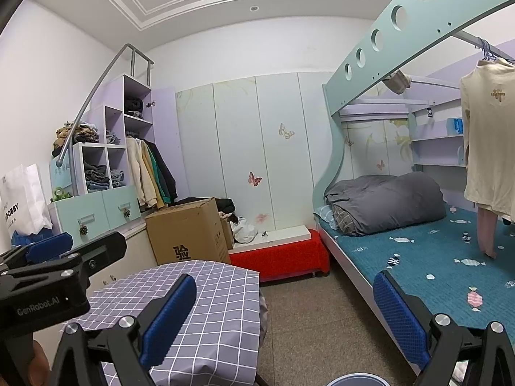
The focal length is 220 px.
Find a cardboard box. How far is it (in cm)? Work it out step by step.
Position in the image: (228, 232)
Endpoints: (224, 217), (232, 248)
Span in the image = sqrt((232 - 224)**2 + (248 - 217)**2) = 32 px
True span ~ 25.8 cm
Depth = focal length * true span / span in the image = 220 * 25.8 / 32 = 177.4 cm
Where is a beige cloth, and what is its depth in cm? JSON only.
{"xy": [139, 173], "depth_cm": 134.1}
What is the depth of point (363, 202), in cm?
147.2
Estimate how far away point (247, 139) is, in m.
1.921
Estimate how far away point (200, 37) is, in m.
1.677
